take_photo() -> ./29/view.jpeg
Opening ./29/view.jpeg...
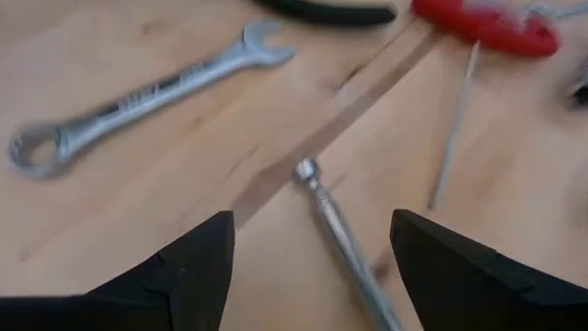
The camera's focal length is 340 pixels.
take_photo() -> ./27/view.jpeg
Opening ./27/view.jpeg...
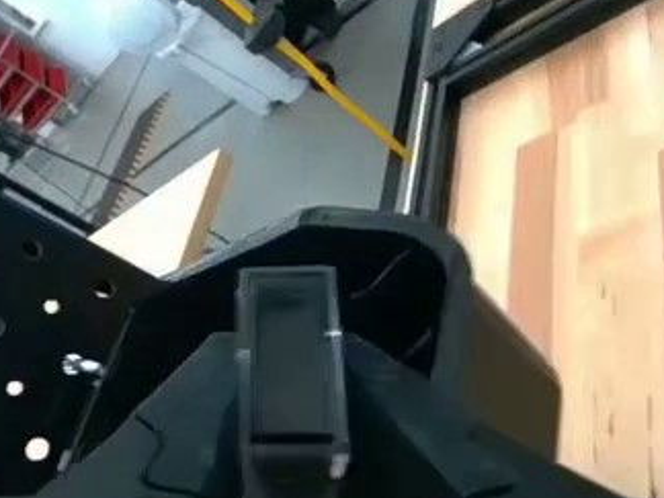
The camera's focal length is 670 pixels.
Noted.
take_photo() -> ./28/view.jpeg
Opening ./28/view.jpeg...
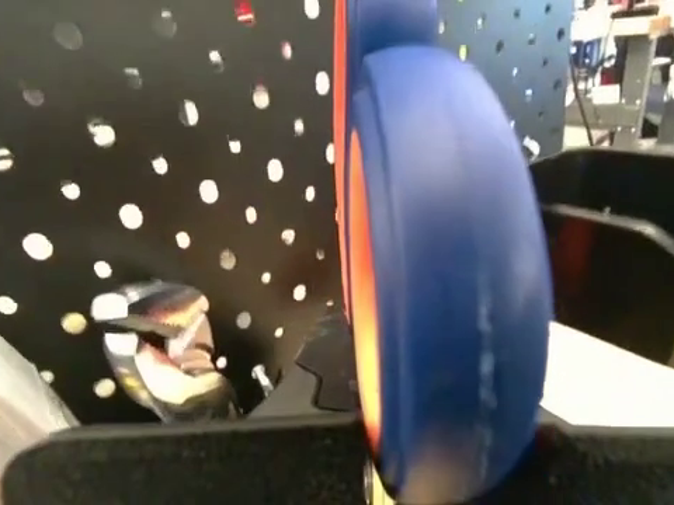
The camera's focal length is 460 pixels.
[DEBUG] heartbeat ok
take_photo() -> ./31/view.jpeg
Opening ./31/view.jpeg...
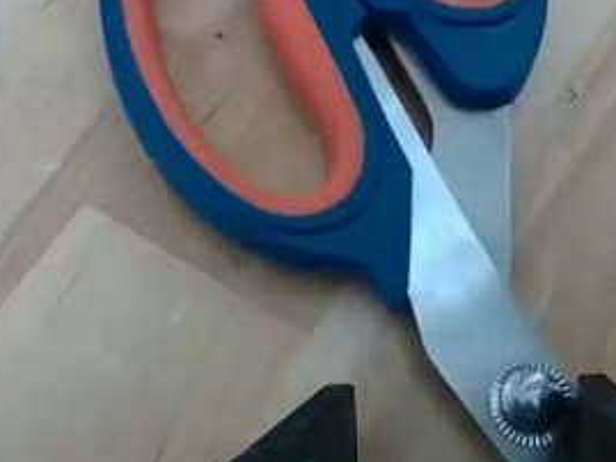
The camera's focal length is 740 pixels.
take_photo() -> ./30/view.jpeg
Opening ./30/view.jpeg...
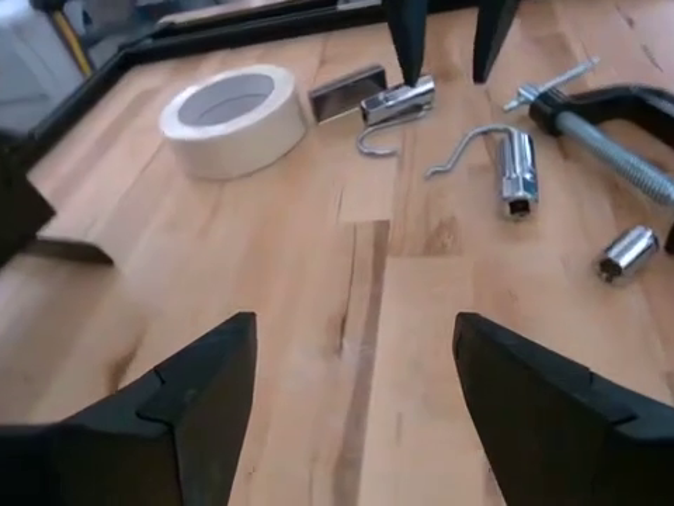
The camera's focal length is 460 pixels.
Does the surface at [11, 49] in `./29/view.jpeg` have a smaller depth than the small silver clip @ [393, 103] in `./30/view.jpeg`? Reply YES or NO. YES
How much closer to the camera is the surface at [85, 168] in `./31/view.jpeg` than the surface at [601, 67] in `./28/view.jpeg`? 161.5cm
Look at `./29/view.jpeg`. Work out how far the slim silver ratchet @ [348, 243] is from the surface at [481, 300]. ~6.1cm
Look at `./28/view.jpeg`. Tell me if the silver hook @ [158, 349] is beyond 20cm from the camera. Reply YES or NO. NO
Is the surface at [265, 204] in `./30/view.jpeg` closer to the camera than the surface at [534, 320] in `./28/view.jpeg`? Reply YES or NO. NO
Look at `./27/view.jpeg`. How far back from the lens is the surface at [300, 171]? ~267.9cm
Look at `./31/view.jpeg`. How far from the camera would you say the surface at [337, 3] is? ~9.3cm
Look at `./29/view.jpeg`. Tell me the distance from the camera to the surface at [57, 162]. ~12.7cm
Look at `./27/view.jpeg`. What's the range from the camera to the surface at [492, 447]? ~6.9cm
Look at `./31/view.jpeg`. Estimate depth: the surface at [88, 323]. ~8.8cm
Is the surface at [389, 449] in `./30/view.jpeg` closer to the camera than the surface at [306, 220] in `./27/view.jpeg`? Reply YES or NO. NO
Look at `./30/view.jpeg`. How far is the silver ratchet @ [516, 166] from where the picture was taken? ~25.8cm
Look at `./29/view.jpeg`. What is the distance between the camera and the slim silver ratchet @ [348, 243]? ~12.7cm
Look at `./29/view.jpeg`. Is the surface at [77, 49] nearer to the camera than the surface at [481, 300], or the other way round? the surface at [481, 300]
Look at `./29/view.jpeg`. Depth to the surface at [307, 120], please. ~15.3cm
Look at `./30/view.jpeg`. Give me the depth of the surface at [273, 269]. ~26.7cm
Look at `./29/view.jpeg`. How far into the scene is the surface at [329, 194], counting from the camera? ~13.8cm
